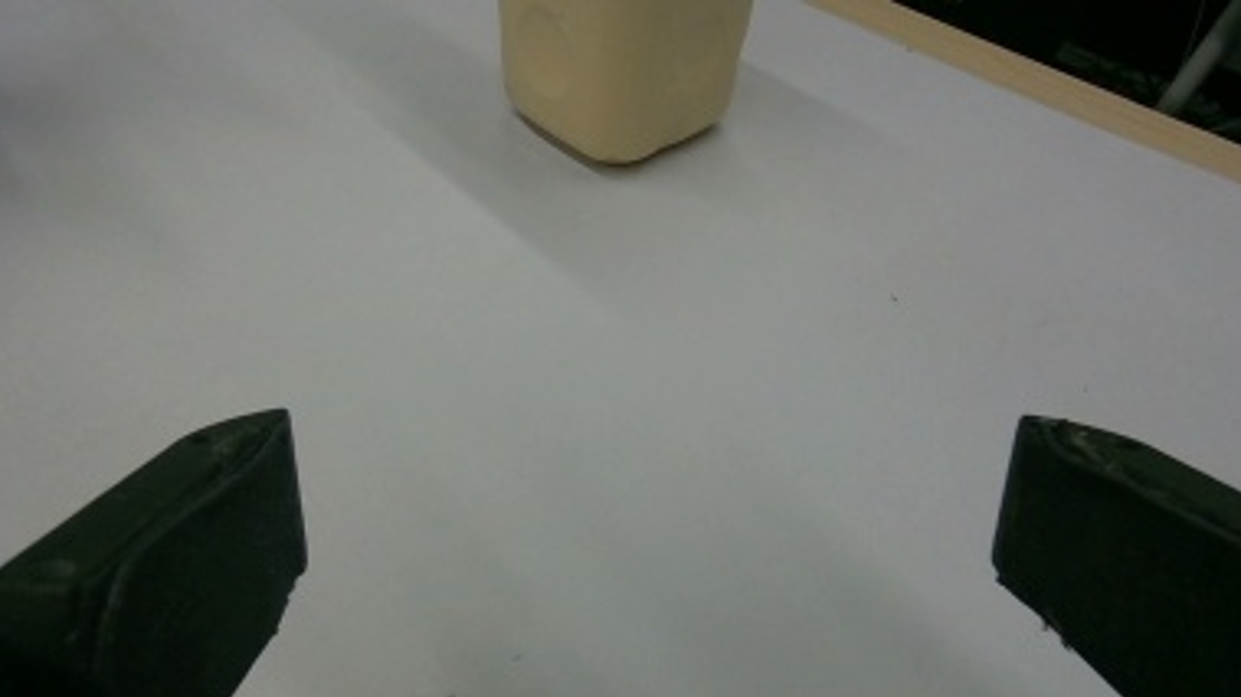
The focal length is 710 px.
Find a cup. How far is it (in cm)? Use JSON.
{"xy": [627, 63], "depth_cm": 25.6}
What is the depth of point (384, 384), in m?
0.220
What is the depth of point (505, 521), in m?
0.191
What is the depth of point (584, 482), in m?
0.200
